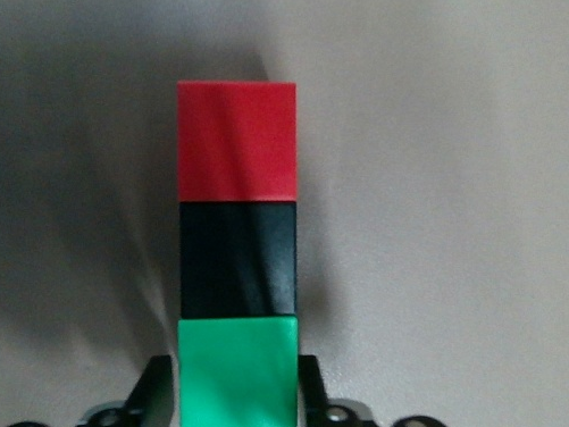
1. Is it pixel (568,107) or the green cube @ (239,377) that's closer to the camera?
green cube @ (239,377)
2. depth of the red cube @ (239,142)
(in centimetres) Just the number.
12.5
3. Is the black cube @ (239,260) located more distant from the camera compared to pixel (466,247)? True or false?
false
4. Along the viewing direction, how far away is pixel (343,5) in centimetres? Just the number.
16.7
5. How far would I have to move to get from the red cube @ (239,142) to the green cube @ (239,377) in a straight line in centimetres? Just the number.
6.8
